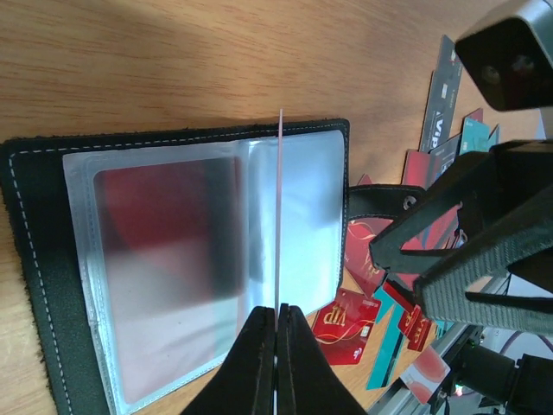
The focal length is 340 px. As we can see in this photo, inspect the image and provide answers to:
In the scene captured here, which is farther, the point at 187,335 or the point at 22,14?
the point at 187,335

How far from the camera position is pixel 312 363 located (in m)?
0.06

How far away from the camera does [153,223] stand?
0.380ft

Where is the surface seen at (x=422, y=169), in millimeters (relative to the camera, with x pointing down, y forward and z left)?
(-29, 276, -122)

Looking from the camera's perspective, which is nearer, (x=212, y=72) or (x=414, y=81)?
(x=212, y=72)

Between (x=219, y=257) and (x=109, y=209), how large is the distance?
1.87 inches

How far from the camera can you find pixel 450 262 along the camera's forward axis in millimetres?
118

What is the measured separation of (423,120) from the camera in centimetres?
26.2

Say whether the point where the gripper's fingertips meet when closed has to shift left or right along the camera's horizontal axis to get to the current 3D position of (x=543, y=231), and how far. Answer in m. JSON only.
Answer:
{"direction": "right", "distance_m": 0.087}

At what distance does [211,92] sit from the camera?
0.13 meters

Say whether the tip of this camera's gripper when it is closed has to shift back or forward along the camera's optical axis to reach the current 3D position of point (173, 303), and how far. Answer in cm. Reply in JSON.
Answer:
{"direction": "forward", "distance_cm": 3.1}

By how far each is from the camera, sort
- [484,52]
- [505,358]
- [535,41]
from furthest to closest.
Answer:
[505,358], [484,52], [535,41]

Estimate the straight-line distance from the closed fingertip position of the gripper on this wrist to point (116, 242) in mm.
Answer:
58

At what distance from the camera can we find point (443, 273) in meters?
0.12

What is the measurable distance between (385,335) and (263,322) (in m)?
0.25

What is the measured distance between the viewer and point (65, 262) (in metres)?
0.10

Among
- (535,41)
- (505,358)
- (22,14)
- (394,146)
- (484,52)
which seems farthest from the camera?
(505,358)

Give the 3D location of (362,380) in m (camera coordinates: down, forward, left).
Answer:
(0.148, 0.283, -0.075)

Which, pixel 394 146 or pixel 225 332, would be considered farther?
pixel 394 146

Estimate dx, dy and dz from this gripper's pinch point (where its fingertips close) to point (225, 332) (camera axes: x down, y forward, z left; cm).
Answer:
(2.1, 5.0, 2.2)

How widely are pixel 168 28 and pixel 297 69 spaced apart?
0.213ft

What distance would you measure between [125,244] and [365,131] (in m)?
0.15

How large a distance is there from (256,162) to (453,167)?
0.11m

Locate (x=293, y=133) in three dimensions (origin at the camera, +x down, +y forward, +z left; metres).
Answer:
(-0.033, 0.157, -0.009)

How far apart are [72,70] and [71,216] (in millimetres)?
42

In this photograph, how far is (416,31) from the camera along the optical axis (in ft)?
0.75

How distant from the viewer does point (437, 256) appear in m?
0.17
